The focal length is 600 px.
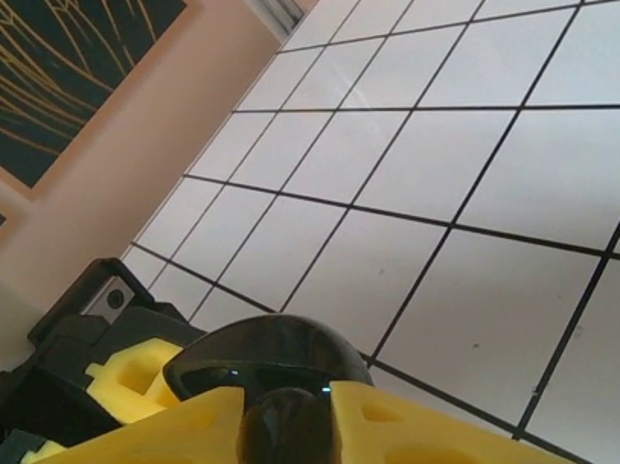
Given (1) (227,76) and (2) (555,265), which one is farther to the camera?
(1) (227,76)

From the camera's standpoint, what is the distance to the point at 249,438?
87 millimetres

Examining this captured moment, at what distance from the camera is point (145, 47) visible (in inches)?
29.01

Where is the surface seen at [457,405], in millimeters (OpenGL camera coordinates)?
(74, -87, -314)

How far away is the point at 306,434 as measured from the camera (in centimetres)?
8.7

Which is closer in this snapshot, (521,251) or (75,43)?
(521,251)

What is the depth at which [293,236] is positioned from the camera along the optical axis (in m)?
0.493

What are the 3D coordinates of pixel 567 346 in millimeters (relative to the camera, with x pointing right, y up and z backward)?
(122, -54, -297)

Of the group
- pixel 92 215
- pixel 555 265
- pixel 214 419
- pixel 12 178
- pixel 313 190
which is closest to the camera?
pixel 214 419

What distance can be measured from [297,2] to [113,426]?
2.506ft

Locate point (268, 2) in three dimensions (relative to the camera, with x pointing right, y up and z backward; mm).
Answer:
(-57, 318, -813)

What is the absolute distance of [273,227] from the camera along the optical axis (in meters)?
0.520

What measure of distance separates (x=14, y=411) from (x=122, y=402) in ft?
0.108

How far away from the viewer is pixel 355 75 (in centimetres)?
59.0

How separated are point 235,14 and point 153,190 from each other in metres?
0.268

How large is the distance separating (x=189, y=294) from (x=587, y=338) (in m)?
0.343

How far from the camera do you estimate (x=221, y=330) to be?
0.116 m

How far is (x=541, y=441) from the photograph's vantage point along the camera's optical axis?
279 mm

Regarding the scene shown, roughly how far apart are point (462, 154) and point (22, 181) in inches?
19.99

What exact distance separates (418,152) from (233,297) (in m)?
0.187

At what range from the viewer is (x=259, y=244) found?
0.516m

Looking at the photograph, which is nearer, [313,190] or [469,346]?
[469,346]

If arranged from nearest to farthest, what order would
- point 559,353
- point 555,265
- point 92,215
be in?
point 559,353
point 555,265
point 92,215
